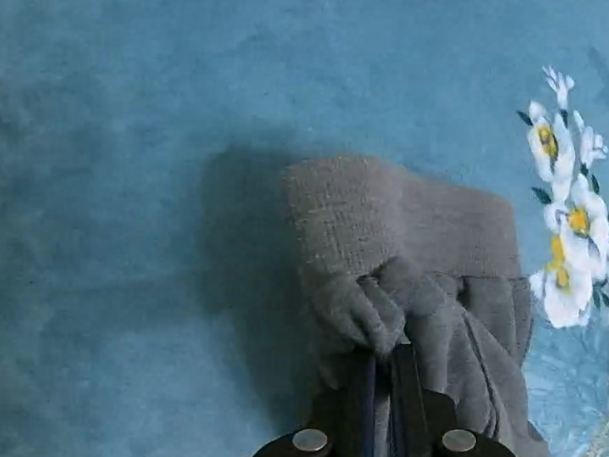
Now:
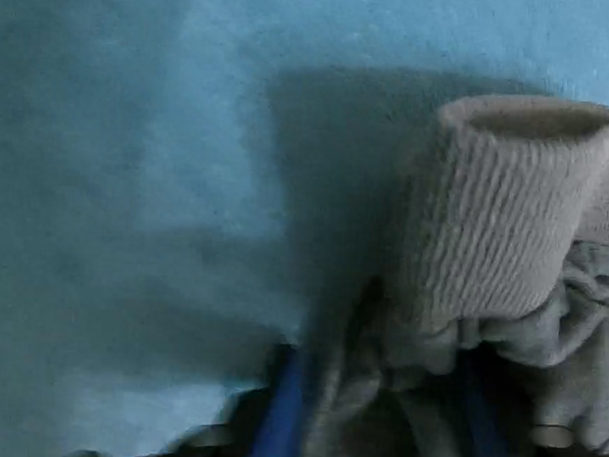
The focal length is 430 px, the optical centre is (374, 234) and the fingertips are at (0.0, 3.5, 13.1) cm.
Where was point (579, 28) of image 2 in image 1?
[463, 118]
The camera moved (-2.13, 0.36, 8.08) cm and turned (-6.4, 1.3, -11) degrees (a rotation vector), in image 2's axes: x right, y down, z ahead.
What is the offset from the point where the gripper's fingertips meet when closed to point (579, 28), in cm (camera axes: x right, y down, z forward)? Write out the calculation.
Match in image 1: (463, 118)
Lens distortion: too large to triangulate
Depth ≈ 13.8 cm
Right of the camera ≈ 7.9 cm
Down from the camera ≈ -7.9 cm
From the fingertips = (right, down, depth) - fingertips = (7.9, -7.9, 13.8) - (0.0, 3.5, 13.1) = (7.9, -11.4, 0.7) cm
Between the fingers? no
